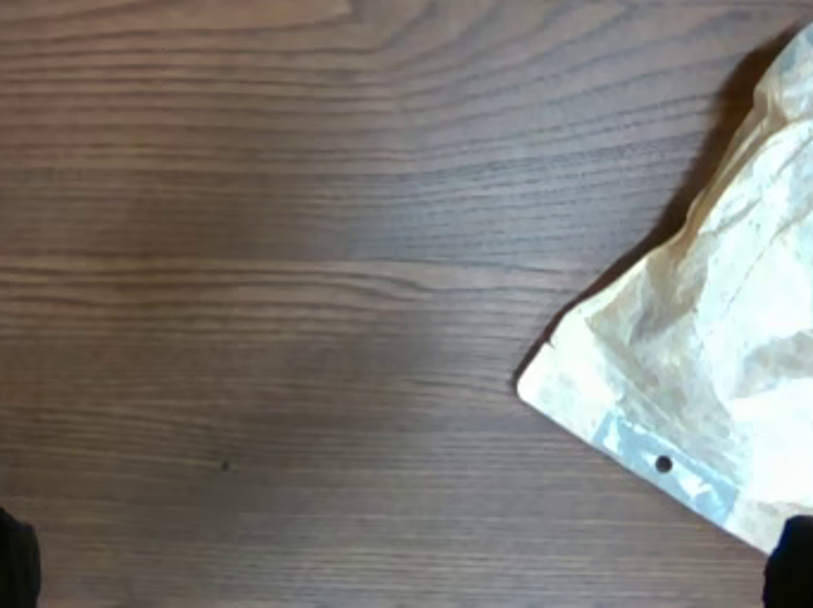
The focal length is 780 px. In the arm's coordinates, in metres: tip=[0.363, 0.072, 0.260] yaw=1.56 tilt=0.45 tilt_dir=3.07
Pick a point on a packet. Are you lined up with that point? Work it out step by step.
Packet: pixel (706, 370)
Going straight down, the gripper lands at: (374, 341)
Error right in the picture ≈ 0.142 m
Error up in the picture ≈ -0.008 m
Picture right, in the arm's axes = (cos(yaw), sin(yaw)) = (cos(1.56), sin(1.56)) = (0.011, 1.000)
Picture up, in the arm's axes = (-sin(yaw), cos(yaw)) = (-1.000, 0.011)
Move = error right × picture right + error up × picture up = 0.142 × (0.011, 1.000) + (-0.008) × (-1.000, 0.011) = (0.010, 0.142) m
Target = tip + move = (0.363, 0.072) + (0.010, 0.142) = (0.373, 0.214) m
Length of the move = √(0.010² + 0.142²) = 0.142 m
Lined up (within 0.02 m)? 0.142 ≥ 0.02, so no
